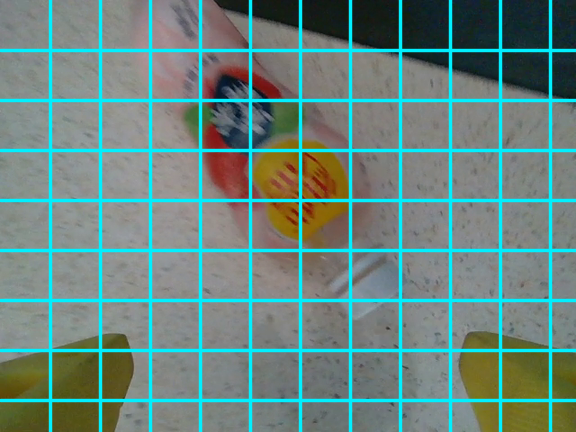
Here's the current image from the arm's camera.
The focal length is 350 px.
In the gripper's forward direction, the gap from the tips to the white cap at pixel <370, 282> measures 2 inches.
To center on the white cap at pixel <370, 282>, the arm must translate right.
